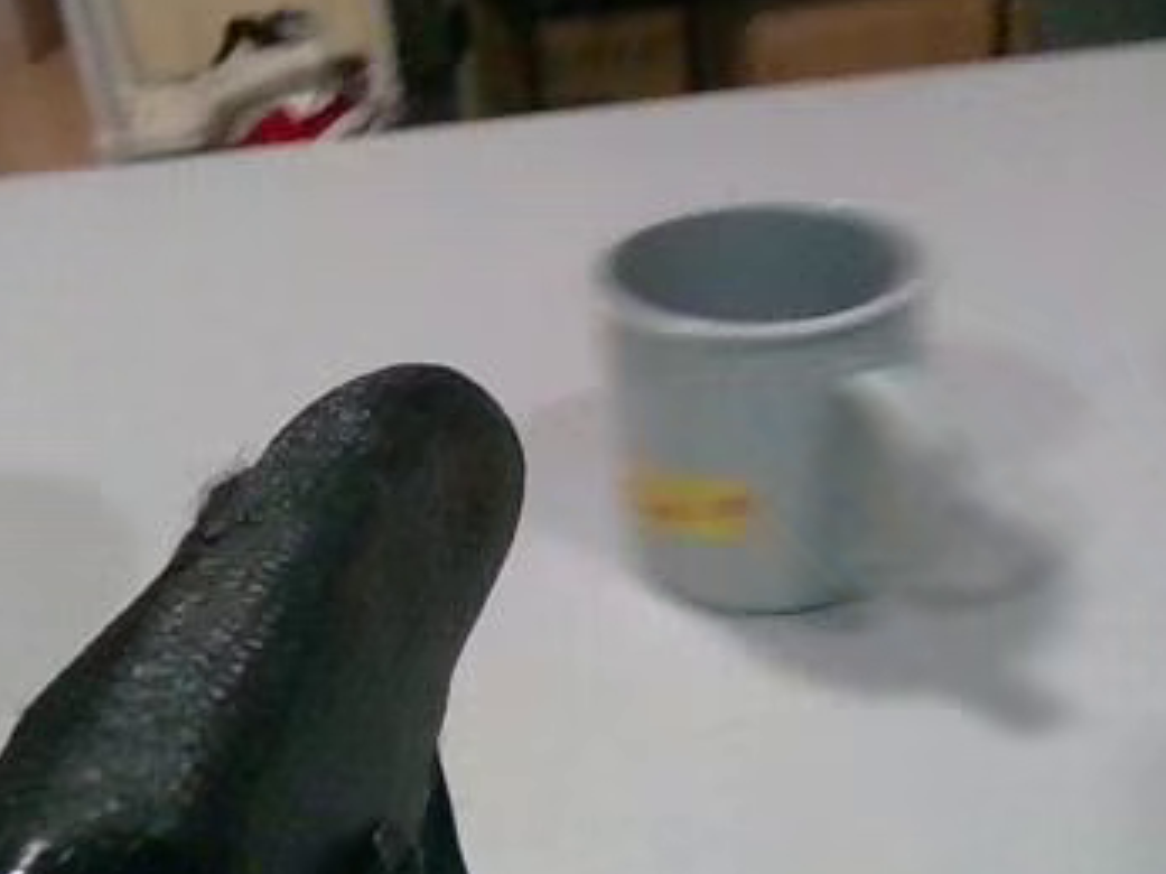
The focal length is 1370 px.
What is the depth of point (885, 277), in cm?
34.9
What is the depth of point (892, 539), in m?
0.34
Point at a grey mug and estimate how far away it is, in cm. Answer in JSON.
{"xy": [751, 408], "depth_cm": 31.1}
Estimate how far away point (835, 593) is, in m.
0.34
